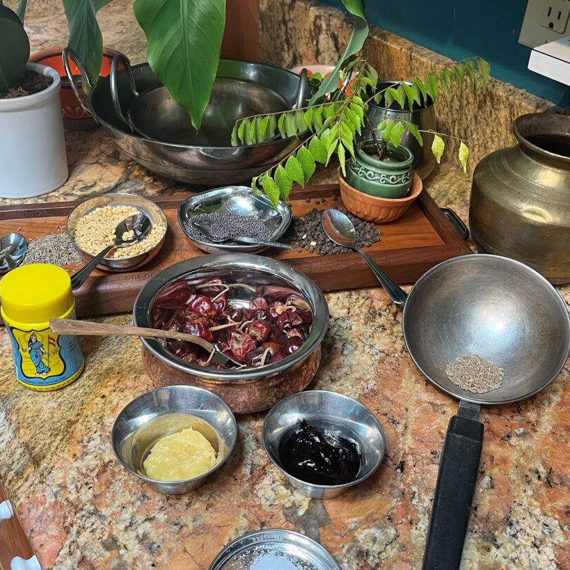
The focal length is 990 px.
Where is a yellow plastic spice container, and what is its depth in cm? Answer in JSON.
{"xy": [33, 325], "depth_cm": 67.0}
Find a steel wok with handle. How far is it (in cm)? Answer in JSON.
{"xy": [491, 333], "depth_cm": 75.0}
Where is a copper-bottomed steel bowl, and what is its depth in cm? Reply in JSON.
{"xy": [246, 379], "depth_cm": 65.8}
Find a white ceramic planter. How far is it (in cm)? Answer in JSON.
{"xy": [17, 139], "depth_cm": 86.4}
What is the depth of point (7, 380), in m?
0.722
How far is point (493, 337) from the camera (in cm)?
74.9
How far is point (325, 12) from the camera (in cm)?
104.6
